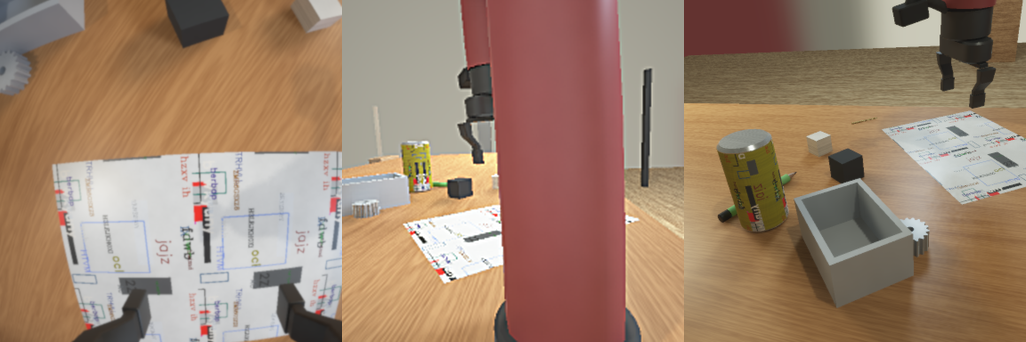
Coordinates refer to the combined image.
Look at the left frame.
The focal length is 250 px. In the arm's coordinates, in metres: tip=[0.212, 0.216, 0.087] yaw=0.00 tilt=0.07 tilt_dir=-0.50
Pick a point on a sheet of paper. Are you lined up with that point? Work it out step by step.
Sheet of paper: pixel (207, 239)
Going straight down, the gripper lands at: (204, 243)
Error right in the picture ~ 0.002 m
Error up in the picture ~ 0.005 m
Picture right, in the arm's axes = (cos(yaw), sin(yaw)) = (cos(0.00), sin(0.00)) = (1.000, 0.000)
Picture up, in the arm's axes = (-sin(yaw), cos(yaw)) = (0.000, 1.000)
Move = error right * picture right + error up * picture up = 0.002 * (1.000, 0.000) + 0.005 * (0.000, 1.000) = (0.002, 0.005) m
Goal = tip + move = (0.212, 0.216) + (0.002, 0.005) = (0.214, 0.221) m
Length of the move = sqrt(0.002**2 + 0.005**2) = 0.005 m
Lined up (within 0.02 m)? 0.005 < 0.02, so yes
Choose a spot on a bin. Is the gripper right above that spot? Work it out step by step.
Bin: pixel (19, 28)
Going straight down, the gripper lands at: (204, 243)
Error right in the picture ~ -0.149 m
Error up in the picture ~ 0.207 m
Picture right, in the arm's axes = (cos(yaw), sin(yaw)) = (cos(0.00), sin(0.00)) = (1.000, 0.000)
Picture up, in the arm's axes = (-sin(yaw), cos(yaw)) = (0.000, 1.000)
Move = error right * picture right + error up * picture up = -0.149 * (1.000, 0.000) + 0.207 * (0.000, 1.000) = (-0.149, 0.207) m
Goal = tip + move = (0.212, 0.216) + (-0.149, 0.207) = (0.063, 0.423) m
Length of the move = sqrt((-0.149)**2 + 0.207**2) = 0.255 m
Lined up (within 0.02 m)? 0.255 >= 0.02, so no
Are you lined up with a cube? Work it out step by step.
Cube: pixel (196, 13)
Going straight down, the gripper lands at: (204, 243)
Error right in the picture ~ 0.001 m
Error up in the picture ~ 0.192 m
Picture right, in the arm's axes = (cos(yaw), sin(yaw)) = (cos(0.00), sin(0.00)) = (1.000, 0.000)
Picture up, in the arm's axes = (-sin(yaw), cos(yaw)) = (0.000, 1.000)
Move = error right * picture right + error up * picture up = 0.001 * (1.000, 0.000) + 0.192 * (0.000, 1.000) = (0.001, 0.192) m
Goal = tip + move = (0.212, 0.216) + (0.001, 0.192) = (0.213, 0.408) m
Length of the move = sqrt(0.001**2 + 0.192**2) = 0.192 m
Lined up (within 0.02 m)? 0.192 >= 0.02, so no
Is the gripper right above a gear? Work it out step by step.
Gear: pixel (12, 74)
Going straight down, the gripper lands at: (204, 243)
Error right in the picture ~ -0.170 m
Error up in the picture ~ 0.173 m
Picture right, in the arm's axes = (cos(yaw), sin(yaw)) = (cos(0.00), sin(0.00)) = (1.000, 0.000)
Picture up, in the arm's axes = (-sin(yaw), cos(yaw)) = (0.000, 1.000)
Move = error right * picture right + error up * picture up = -0.170 * (1.000, 0.000) + 0.173 * (0.000, 1.000) = (-0.170, 0.173) m
Goal = tip + move = (0.212, 0.216) + (-0.170, 0.173) = (0.042, 0.389) m
Length of the move = sqrt((-0.170)**2 + 0.173**2) = 0.243 m
Lined up (within 0.02 m)? 0.243 >= 0.02, so no
